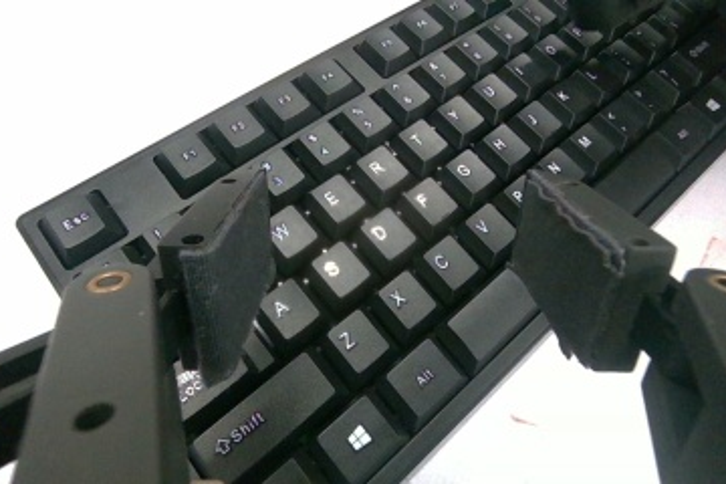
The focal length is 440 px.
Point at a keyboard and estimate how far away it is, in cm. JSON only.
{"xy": [472, 95], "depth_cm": 16.5}
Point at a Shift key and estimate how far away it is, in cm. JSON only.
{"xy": [245, 440], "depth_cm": 10.9}
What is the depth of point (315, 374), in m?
0.117
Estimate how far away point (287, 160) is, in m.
0.143
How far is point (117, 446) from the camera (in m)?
0.047
